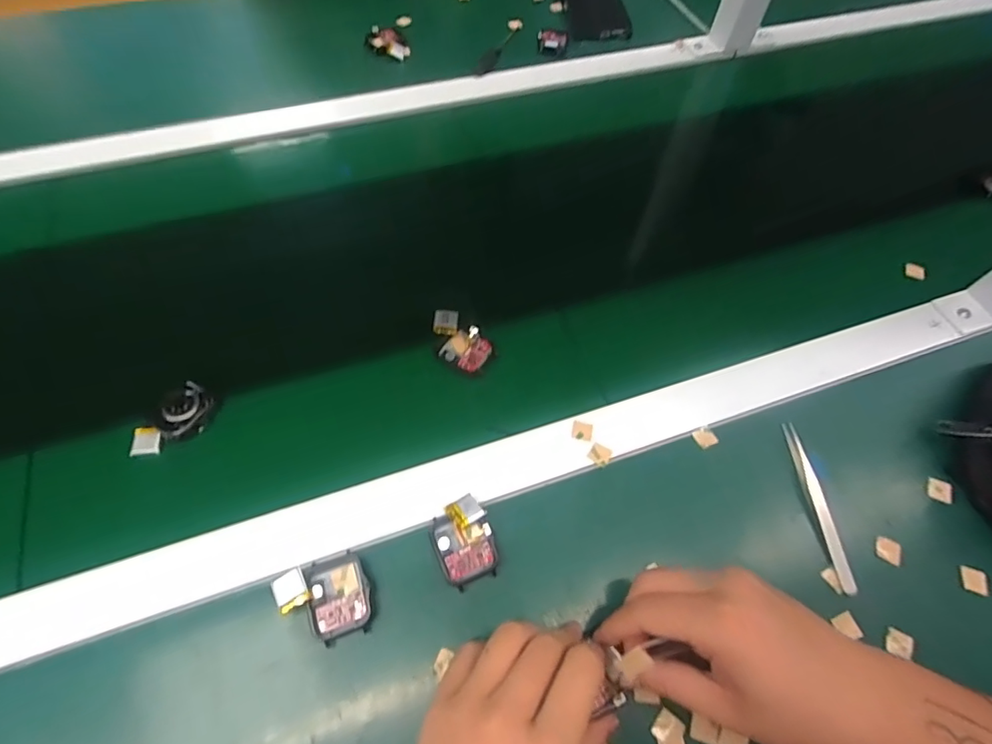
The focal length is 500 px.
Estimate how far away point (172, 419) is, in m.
0.358
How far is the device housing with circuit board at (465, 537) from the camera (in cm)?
32.5
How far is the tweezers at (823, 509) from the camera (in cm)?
35.6
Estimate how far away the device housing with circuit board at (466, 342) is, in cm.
40.8
